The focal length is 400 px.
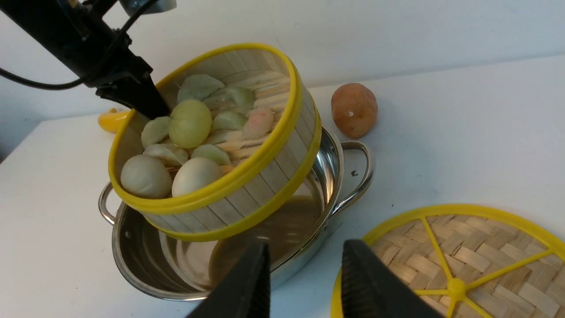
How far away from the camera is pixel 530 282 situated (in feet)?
1.105

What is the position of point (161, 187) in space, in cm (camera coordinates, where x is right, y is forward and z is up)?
(-11.6, 35.9, -1.9)

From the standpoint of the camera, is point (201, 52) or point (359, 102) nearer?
point (359, 102)

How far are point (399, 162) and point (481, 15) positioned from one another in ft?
0.770

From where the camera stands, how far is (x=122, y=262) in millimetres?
397

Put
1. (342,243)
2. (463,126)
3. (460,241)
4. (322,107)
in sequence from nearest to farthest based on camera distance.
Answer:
(460,241), (342,243), (463,126), (322,107)

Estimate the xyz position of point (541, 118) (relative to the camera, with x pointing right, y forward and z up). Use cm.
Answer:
(29.7, 47.8, 5.7)

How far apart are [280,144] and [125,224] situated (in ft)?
0.797

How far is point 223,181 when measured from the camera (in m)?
0.303

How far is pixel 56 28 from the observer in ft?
1.114

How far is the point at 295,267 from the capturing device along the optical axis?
400 mm

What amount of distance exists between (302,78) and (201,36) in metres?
0.181

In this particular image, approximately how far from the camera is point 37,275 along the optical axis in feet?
1.806

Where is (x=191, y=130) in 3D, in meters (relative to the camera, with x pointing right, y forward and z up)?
(-0.098, 0.396, 0.035)

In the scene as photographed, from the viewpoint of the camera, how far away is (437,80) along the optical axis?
1.957ft

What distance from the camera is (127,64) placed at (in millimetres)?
382

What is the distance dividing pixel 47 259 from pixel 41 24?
0.370m

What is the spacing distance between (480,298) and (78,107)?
2.867 feet

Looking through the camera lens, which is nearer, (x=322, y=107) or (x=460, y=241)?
(x=460, y=241)

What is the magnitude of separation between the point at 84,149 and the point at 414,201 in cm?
63.8

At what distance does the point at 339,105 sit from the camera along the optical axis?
536 mm

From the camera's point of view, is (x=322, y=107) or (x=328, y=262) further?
(x=322, y=107)

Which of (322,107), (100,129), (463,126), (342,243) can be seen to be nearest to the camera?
(342,243)
